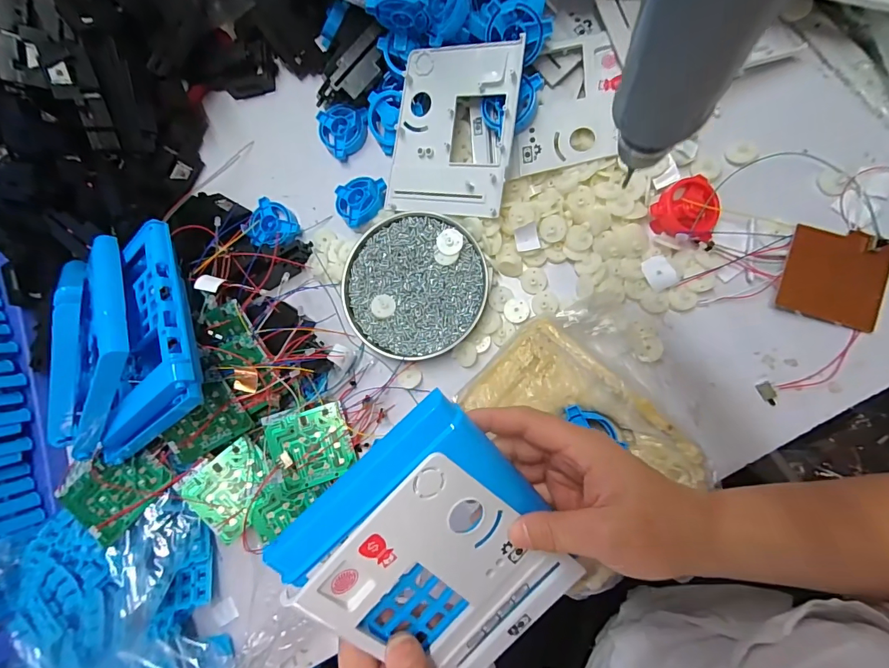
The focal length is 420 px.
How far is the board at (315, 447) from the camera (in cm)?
38.9
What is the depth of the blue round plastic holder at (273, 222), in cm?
43.3
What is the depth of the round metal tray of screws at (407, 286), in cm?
38.4
